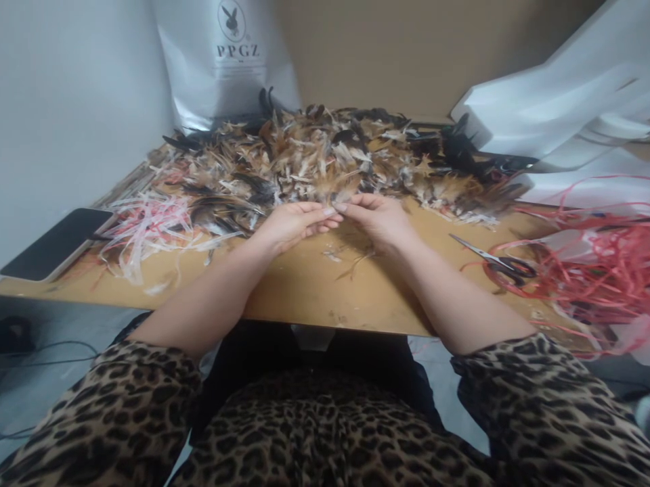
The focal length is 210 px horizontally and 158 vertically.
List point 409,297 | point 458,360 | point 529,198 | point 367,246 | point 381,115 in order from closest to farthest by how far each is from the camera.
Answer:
point 458,360 < point 409,297 < point 367,246 < point 529,198 < point 381,115

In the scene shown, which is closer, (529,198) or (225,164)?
(225,164)

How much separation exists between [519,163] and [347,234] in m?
0.497

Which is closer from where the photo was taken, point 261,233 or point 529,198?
point 261,233

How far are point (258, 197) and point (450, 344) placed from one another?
0.376 meters

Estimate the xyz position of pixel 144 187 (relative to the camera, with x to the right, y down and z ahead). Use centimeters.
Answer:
(-35.7, -14.8, 38.0)

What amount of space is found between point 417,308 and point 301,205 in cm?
24.8

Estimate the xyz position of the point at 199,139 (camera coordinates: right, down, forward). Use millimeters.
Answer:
(-252, -280, 398)

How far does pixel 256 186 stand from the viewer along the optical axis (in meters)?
0.357

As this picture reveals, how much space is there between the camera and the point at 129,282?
27.5 cm

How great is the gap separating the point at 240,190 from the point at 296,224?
0.176 meters

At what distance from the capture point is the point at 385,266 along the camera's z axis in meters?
0.350

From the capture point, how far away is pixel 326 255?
343 mm

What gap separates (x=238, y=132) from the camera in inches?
15.44

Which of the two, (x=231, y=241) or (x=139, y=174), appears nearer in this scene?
(x=231, y=241)

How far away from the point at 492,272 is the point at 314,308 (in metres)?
0.291

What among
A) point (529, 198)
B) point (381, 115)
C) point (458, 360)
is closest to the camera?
point (458, 360)

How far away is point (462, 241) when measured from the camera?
40.2cm

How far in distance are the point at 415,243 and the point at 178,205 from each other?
0.390 metres

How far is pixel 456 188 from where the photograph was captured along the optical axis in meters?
0.420

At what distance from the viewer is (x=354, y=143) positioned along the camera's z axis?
1.219 ft

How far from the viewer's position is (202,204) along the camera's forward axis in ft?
1.136

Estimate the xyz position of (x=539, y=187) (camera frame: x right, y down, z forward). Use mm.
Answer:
(391, -137, 446)
